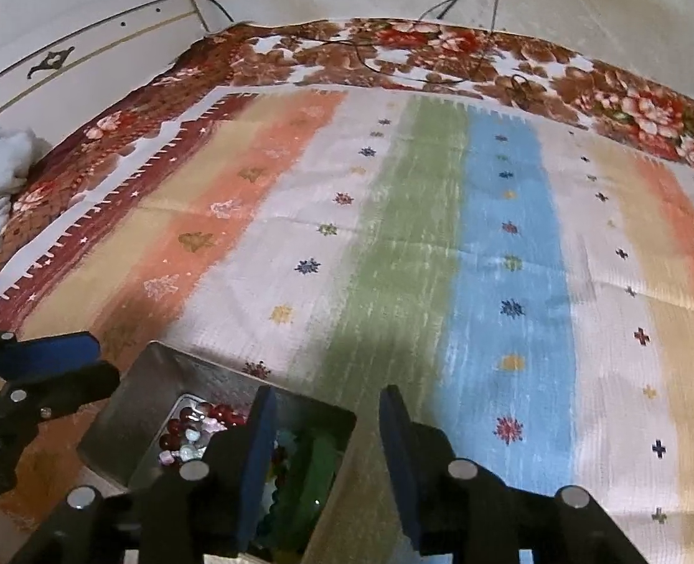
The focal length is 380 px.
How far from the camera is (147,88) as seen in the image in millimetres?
791

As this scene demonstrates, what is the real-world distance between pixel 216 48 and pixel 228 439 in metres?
1.126

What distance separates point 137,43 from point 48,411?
1.133 metres

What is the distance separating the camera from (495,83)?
0.724m

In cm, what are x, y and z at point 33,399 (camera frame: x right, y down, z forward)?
(-11.7, 4.2, 10.2)

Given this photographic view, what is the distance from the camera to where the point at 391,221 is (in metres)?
0.405

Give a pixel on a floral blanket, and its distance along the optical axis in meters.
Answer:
(410, 37), 0.870 meters

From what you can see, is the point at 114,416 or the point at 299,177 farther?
the point at 299,177

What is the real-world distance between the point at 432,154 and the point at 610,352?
34.8cm

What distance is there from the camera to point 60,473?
0.673 ft

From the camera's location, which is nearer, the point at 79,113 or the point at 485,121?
the point at 485,121

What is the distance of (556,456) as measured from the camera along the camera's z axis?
0.725 ft

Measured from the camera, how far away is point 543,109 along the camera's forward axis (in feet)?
2.116

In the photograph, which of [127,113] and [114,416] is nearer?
[114,416]

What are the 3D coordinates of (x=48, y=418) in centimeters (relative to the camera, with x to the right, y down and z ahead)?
(-11.5, 5.1, 10.7)

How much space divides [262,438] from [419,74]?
2.732 feet

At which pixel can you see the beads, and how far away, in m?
(198, 426), 0.242 m

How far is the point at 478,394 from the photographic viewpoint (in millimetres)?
261

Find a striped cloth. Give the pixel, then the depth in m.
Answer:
(510, 251), 0.368 m

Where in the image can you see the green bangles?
(312, 463)

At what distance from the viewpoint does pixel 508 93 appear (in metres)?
0.698
